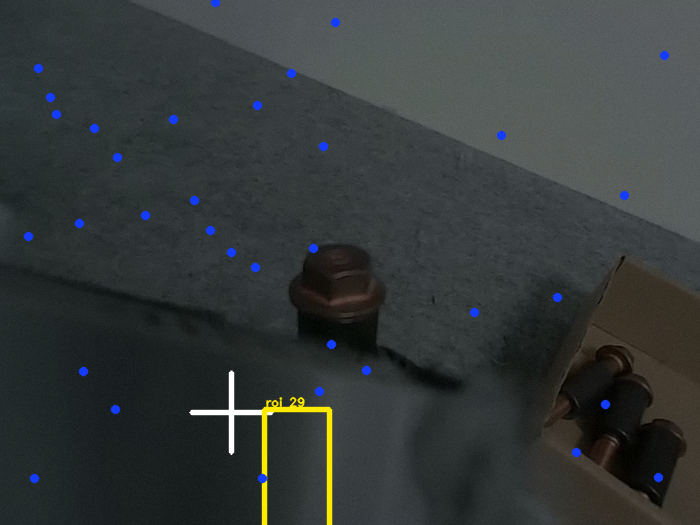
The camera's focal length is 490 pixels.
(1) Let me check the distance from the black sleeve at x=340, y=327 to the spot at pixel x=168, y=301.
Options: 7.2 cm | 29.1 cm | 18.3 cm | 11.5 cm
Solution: 18.3 cm
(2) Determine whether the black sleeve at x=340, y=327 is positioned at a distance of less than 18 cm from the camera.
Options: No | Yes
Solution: Yes
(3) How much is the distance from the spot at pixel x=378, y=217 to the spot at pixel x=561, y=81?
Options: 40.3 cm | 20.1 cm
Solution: 20.1 cm
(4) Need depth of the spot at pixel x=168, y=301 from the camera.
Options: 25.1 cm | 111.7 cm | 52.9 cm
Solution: 25.1 cm
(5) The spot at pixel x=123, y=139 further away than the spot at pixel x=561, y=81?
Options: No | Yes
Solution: No
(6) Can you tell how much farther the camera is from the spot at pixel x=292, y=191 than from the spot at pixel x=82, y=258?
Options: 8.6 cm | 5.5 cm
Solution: 8.6 cm
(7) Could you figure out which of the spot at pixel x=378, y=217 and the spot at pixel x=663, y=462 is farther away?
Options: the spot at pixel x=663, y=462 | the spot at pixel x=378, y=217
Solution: the spot at pixel x=378, y=217
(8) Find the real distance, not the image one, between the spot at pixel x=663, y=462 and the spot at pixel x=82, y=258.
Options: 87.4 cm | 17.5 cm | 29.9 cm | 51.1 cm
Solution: 29.9 cm
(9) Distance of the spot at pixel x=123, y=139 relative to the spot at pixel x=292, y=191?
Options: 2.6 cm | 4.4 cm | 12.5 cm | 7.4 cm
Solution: 12.5 cm
